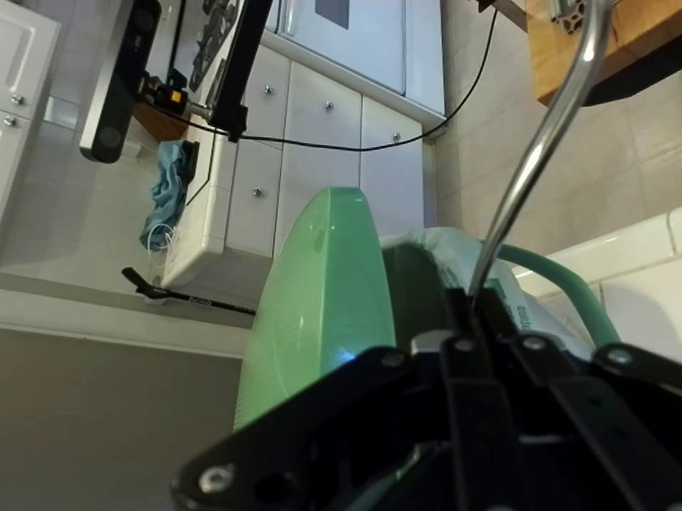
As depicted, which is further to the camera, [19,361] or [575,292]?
[19,361]

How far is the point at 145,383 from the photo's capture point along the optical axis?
2212mm

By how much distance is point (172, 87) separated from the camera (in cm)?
57.2

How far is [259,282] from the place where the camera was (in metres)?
1.795

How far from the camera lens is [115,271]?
6.341ft

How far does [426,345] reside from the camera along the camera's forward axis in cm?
13.4

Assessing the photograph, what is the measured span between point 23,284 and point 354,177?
116.0cm

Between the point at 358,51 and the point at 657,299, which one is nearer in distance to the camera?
the point at 657,299

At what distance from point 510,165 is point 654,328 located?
1.582 m

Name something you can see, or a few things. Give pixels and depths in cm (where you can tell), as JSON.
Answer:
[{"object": "lid", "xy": [330, 298]}, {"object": "thin whitish bag", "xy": [457, 255], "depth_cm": 27.2}, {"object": "silver spoon", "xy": [538, 149]}]

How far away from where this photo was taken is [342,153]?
6.245 ft

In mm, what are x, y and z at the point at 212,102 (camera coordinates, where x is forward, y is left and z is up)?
(607, 146, 174)

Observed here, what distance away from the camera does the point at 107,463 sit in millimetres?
2049

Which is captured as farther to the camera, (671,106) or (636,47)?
(671,106)

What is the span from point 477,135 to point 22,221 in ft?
5.482

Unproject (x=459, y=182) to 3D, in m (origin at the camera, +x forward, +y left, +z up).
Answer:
(2.092, -0.486, 0.297)

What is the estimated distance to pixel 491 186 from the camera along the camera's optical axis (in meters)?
1.931

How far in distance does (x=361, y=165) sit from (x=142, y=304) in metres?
0.954
